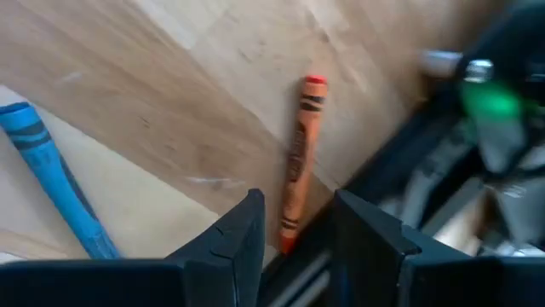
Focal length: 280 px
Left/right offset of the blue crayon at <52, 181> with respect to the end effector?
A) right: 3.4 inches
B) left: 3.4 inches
B

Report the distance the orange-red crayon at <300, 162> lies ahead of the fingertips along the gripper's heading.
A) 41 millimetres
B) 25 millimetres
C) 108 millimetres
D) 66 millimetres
B

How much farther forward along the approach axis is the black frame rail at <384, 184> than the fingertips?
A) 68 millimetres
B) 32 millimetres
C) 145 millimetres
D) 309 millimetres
B

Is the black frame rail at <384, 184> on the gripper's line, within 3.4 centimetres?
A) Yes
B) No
B

